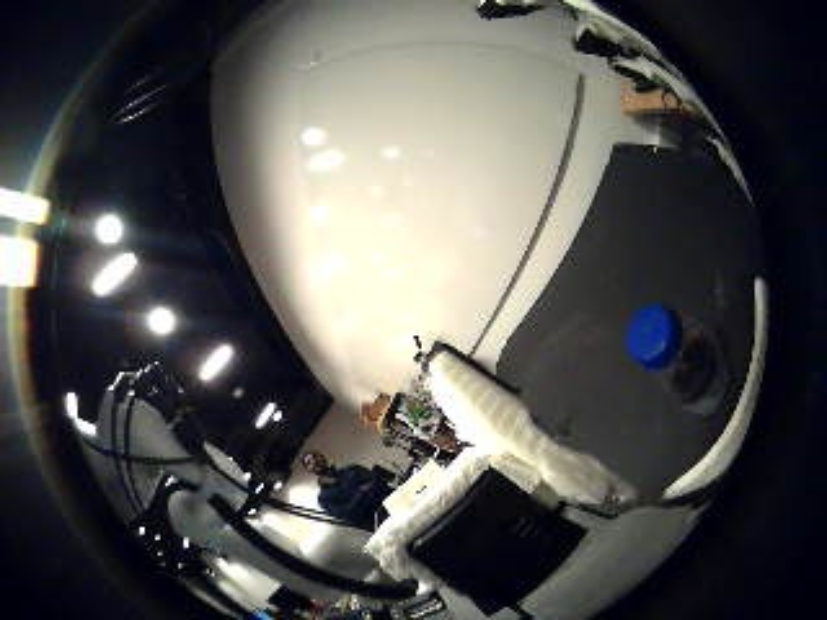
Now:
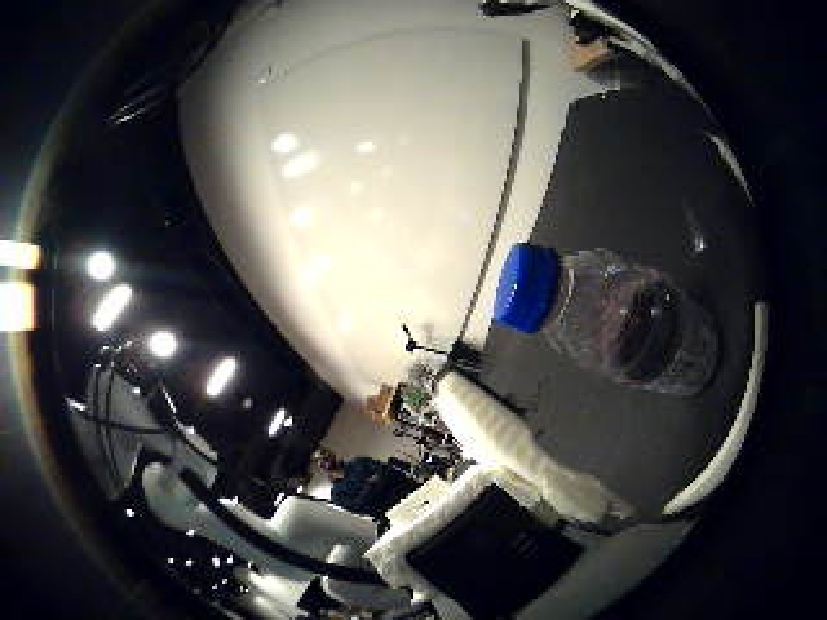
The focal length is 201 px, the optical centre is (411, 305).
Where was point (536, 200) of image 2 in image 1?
[570, 233]
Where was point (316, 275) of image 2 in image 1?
[329, 274]
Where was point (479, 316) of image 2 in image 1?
[491, 335]
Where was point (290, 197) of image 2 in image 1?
[316, 192]
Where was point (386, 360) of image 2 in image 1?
[387, 368]
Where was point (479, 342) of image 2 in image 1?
[490, 359]
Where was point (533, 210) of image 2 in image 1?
[566, 242]
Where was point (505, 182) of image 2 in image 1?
[539, 208]
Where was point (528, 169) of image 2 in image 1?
[567, 200]
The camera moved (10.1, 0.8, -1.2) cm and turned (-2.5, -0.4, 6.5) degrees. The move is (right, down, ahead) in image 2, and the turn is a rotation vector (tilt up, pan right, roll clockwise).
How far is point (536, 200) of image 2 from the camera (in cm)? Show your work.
In image 1: (570, 233)
Lens distortion: too large to triangulate
Estimated depth ≈ 64.0 cm
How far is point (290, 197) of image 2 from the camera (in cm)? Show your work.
In image 1: (316, 192)
Lens distortion: too large to triangulate
Estimated depth ≈ 105.2 cm
